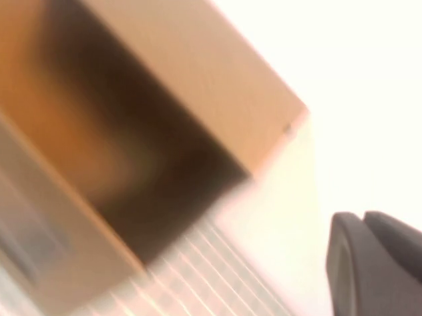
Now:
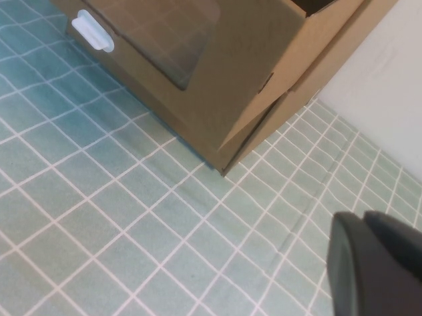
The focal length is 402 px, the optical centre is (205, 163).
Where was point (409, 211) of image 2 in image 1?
out of view
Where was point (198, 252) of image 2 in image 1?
out of view
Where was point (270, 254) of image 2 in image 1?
out of view
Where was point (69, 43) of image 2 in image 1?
out of view
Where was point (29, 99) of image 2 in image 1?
out of view
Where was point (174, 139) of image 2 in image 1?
hidden
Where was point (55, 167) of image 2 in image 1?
out of view
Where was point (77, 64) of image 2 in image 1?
out of view
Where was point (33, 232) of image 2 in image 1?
out of view
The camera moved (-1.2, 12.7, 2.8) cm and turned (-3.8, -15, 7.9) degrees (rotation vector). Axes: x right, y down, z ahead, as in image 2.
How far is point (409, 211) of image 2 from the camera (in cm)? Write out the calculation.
In image 1: out of view, so can't triangulate
Estimated depth ≈ 62.2 cm
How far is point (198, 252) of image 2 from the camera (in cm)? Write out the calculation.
In image 1: out of view, so can't triangulate
Estimated depth ≈ 40.3 cm
